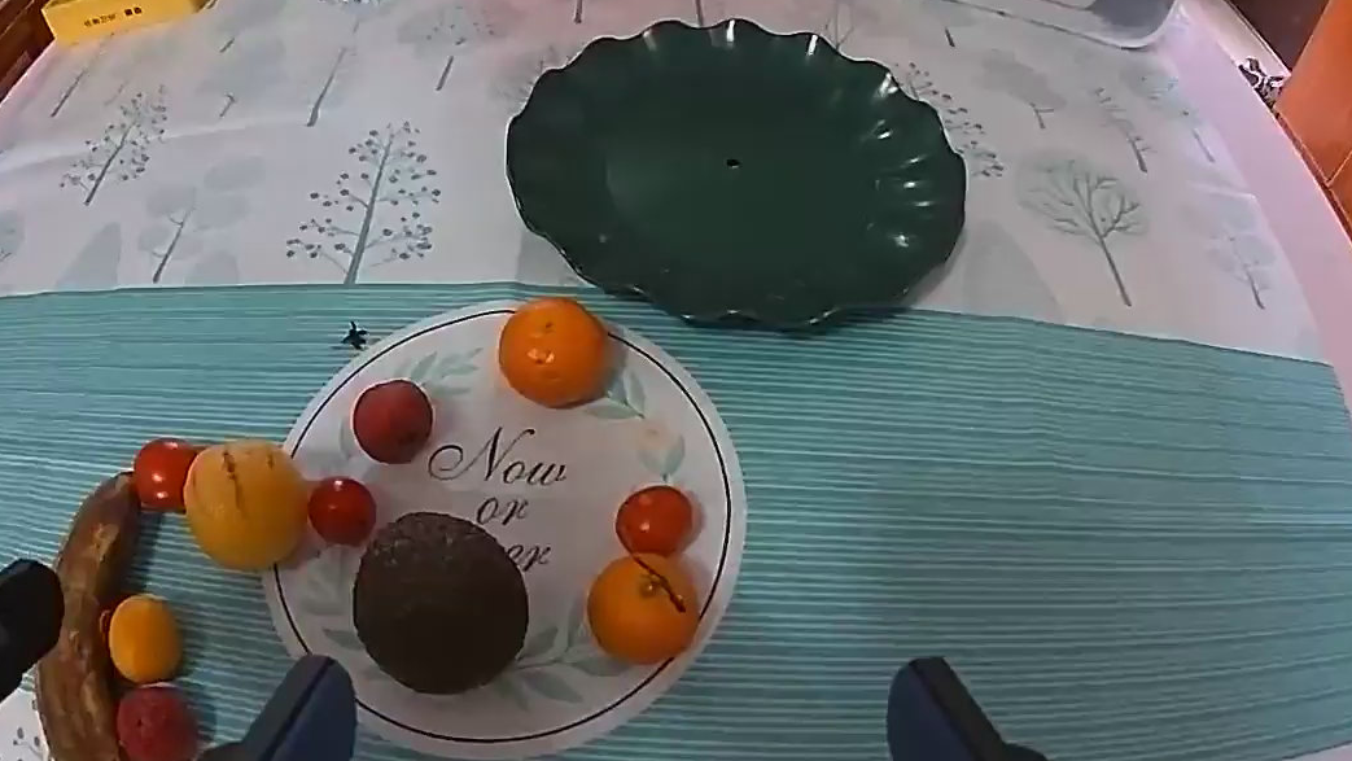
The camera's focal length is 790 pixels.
> Would you mind estimating how wide the dark rough fruit at pixel (x=441, y=608) is in centimetres? A rough figure will do.
6
> Which would the camera see as farther away: the green plate or the dark rough fruit at pixel (x=441, y=608)?
green plate
